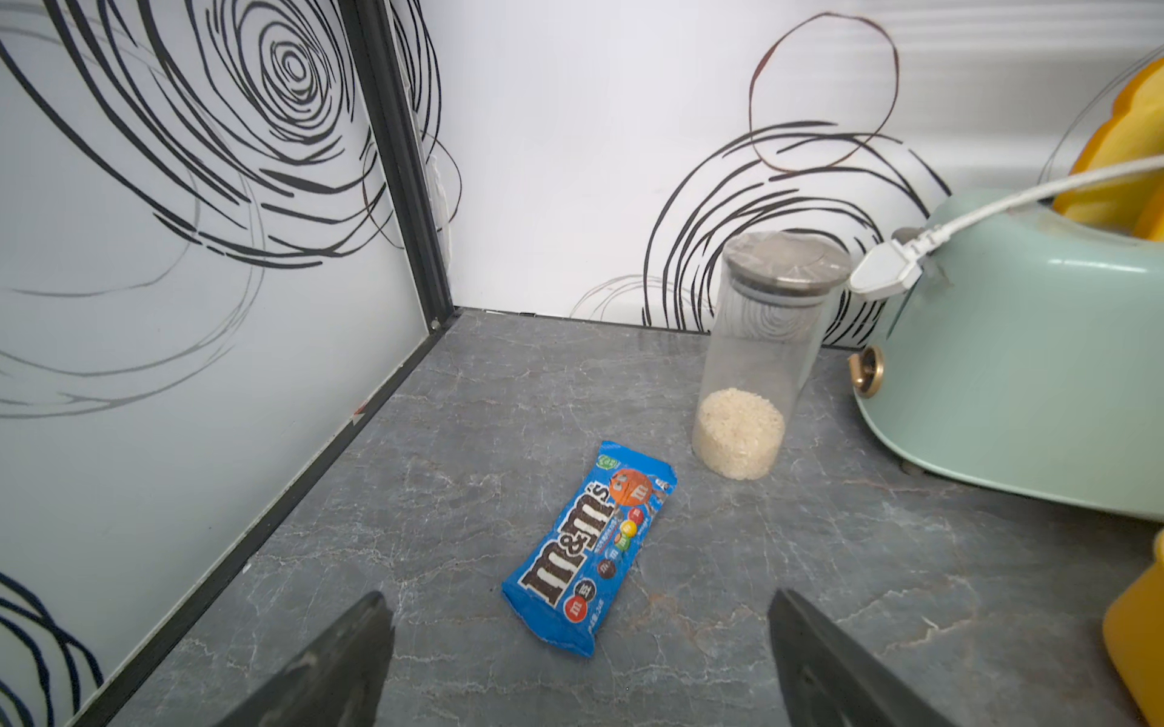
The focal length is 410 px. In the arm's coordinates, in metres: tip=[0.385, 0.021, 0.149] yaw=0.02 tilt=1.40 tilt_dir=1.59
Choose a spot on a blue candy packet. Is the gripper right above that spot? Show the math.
Blue candy packet: at (590, 548)
Where the gripper would land: below the picture
Offset right in the picture ~ 0.008 m
Offset up in the picture ~ 0.093 m
Picture right, in the arm's axes = (cos(yaw), sin(yaw)) = (cos(0.02), sin(0.02)) = (1.000, 0.020)
Picture up, in the arm's axes = (-sin(yaw), cos(yaw)) = (-0.020, 1.000)
Move = offset right * picture right + offset up * picture up = 0.008 * (1.000, 0.020) + 0.093 * (-0.020, 1.000) = (0.006, 0.093) m
Goal = tip + move = (0.385, 0.021) + (0.006, 0.093) = (0.391, 0.114) m
Distance to move = sqrt(0.006**2 + 0.093**2) = 0.093 m
Lined up (within 0.02 m)? 0.093 >= 0.02, so no
